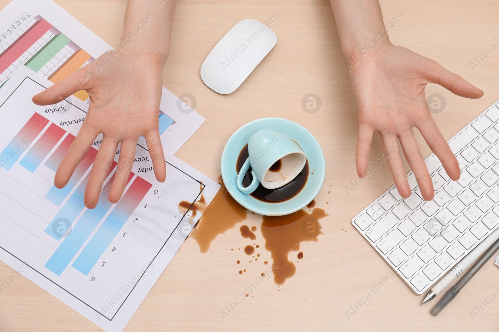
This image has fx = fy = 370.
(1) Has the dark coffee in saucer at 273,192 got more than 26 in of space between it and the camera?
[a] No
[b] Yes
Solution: a
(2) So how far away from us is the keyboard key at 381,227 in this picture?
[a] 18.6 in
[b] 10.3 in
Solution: a
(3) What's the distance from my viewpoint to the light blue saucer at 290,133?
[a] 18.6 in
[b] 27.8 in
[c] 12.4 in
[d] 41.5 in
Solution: a
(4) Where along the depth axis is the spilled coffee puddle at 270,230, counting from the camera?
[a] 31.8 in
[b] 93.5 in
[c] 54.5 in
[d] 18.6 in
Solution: d
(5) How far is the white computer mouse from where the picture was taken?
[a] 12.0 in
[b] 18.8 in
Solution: b
